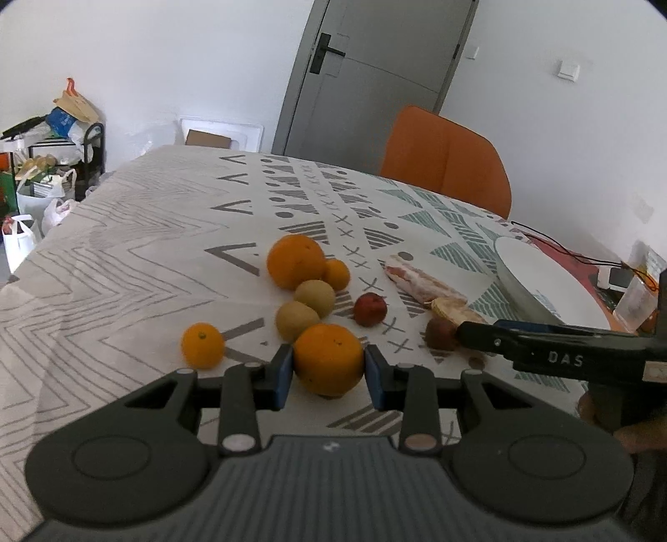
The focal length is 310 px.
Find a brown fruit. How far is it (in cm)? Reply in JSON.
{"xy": [369, 307], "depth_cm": 21.8}
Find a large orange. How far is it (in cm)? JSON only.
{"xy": [327, 352], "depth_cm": 13.0}
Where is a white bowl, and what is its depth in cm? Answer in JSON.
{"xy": [542, 290], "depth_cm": 36.7}
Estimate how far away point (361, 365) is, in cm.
13.5
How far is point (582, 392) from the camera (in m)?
0.225
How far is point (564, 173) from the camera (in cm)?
85.1
